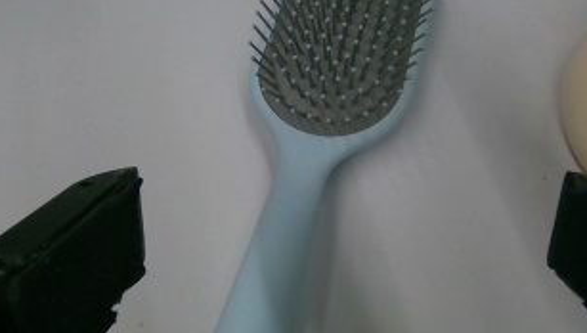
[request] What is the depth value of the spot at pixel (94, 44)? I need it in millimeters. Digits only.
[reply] 211
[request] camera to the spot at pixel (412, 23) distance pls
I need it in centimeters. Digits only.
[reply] 17.1
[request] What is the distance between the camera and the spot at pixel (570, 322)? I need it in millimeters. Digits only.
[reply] 155
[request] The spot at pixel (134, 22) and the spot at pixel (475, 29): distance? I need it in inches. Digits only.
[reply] 6.7
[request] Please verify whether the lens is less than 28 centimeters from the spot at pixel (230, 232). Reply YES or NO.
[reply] YES
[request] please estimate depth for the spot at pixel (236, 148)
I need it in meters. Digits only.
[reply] 0.188
